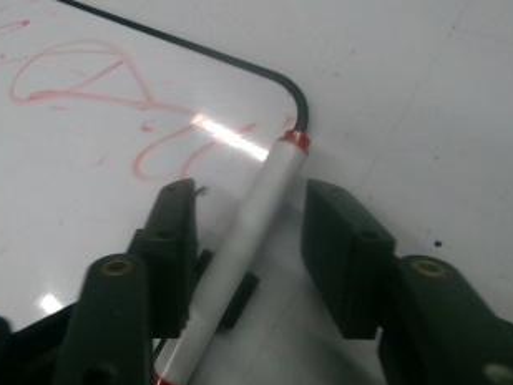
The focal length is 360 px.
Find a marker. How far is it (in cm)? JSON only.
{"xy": [181, 352], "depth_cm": 9.6}
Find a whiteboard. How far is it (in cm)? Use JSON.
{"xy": [47, 112], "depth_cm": 14.7}
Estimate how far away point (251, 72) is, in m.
0.133
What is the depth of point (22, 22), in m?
0.172
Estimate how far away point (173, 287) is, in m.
0.073
